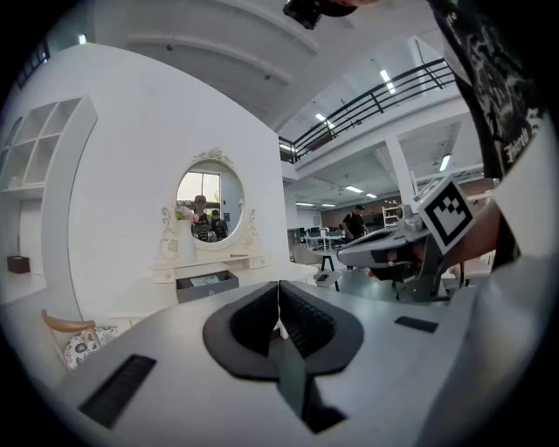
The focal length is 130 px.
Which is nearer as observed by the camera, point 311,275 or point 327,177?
point 311,275

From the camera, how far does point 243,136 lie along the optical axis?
0.99 metres

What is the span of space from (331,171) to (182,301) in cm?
406.4

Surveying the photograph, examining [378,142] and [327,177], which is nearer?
[378,142]

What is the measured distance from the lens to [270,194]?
3.669 ft

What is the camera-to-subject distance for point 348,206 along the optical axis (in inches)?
205.13

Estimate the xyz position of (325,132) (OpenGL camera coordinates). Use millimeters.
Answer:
(1211, 2317, -2955)

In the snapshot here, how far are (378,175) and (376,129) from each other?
255.6cm

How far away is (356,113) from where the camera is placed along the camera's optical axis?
8.027 ft

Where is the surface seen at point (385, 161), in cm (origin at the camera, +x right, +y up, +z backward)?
(293.2, 162.0, -285.5)

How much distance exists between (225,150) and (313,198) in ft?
14.81

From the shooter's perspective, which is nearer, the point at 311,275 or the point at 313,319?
the point at 313,319

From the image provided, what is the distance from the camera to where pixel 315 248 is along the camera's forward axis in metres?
4.75

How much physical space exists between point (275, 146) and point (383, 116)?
226.0 centimetres

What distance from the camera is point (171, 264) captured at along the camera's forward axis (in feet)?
1.88

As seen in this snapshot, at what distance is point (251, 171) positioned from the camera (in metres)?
1.01

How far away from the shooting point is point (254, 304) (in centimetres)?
7.7

